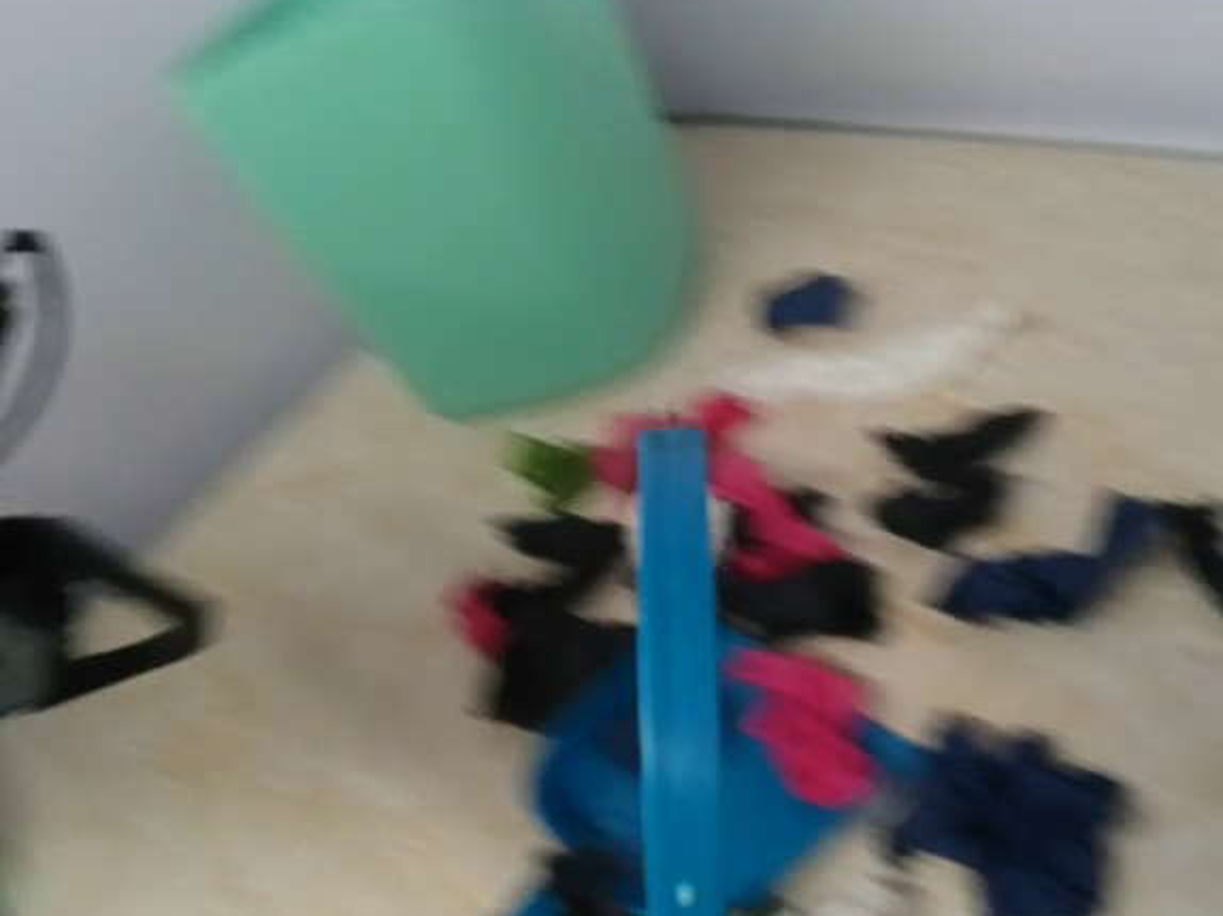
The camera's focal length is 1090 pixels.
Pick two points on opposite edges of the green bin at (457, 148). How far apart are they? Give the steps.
Real span ≈ 21.2 cm
Edges: (322, 280), (628, 42)
Span in the image = √((628 - 322)² + (280 - 42)²) = 388 px
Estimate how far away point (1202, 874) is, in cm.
30.5
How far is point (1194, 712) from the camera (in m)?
0.343
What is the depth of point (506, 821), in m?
0.430
